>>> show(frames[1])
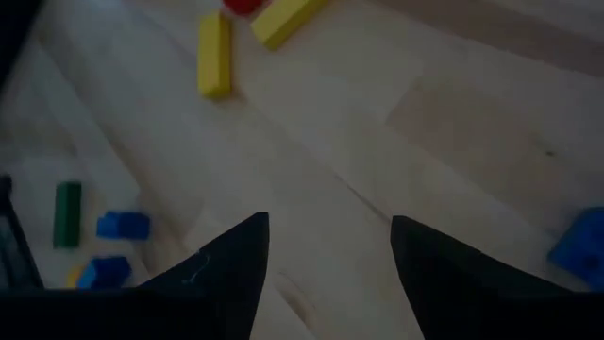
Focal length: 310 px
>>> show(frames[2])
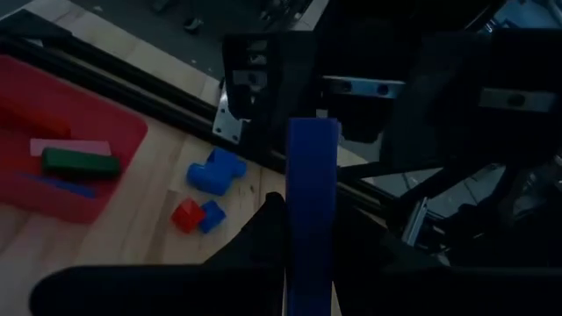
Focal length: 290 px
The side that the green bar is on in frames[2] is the left.
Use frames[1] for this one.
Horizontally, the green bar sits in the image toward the left.
